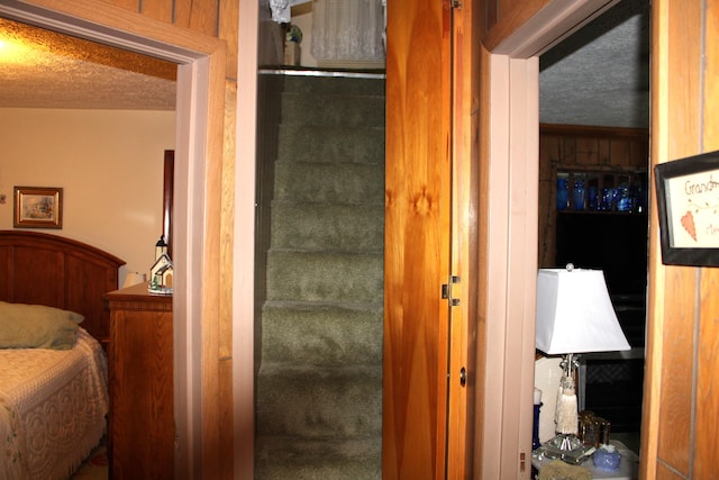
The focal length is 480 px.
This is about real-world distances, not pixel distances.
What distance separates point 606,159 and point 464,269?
3835 mm

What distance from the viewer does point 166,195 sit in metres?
3.88

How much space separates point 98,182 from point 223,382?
3.02 metres

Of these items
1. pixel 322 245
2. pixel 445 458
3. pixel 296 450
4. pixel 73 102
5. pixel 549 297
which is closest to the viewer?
pixel 445 458

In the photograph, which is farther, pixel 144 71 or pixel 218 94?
pixel 144 71

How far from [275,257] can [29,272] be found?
251 centimetres

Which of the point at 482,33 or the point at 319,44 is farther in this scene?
the point at 319,44

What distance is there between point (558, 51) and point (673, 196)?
2017 mm

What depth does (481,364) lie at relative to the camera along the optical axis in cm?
146

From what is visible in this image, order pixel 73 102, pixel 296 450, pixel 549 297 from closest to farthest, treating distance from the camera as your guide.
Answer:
pixel 549 297 → pixel 296 450 → pixel 73 102

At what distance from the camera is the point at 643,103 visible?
11.9 feet

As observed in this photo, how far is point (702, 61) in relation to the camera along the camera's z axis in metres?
0.77

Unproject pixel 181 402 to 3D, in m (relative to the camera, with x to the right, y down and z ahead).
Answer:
(-0.56, 0.52, 1.53)

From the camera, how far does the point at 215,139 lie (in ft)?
4.94

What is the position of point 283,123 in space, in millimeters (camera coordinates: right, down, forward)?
(-501, -772, 3197)

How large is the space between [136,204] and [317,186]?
1.82 meters

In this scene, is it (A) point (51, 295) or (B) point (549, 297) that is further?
(A) point (51, 295)

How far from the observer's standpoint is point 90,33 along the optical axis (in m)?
1.29

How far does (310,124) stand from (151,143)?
4.96 feet

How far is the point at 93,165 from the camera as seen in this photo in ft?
12.8

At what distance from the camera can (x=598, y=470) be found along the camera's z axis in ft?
5.77

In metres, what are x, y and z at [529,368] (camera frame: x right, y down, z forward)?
(0.51, 0.39, 1.46)

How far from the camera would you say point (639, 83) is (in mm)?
3080
